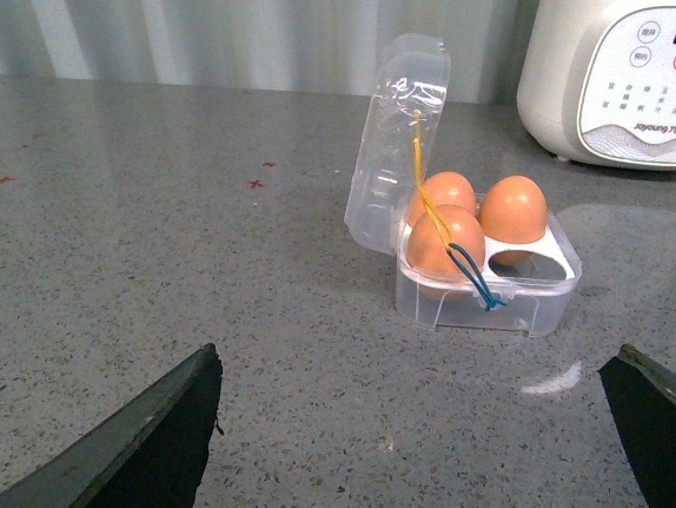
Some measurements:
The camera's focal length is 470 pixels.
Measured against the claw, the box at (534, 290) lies right.
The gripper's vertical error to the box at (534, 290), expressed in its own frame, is 59 mm down.
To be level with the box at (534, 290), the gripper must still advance 118 mm.
